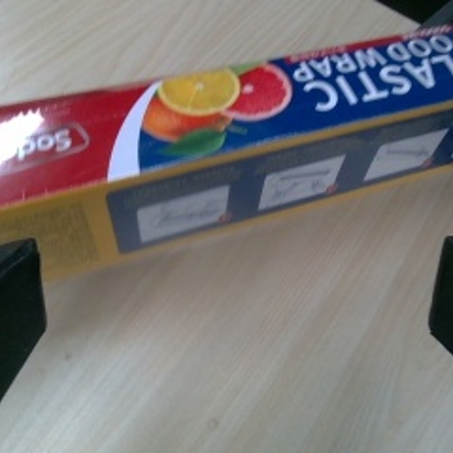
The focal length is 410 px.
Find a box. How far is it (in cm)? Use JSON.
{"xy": [114, 172], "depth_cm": 14.3}
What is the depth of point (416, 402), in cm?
22.6
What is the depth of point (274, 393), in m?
0.22
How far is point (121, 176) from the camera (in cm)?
14.3
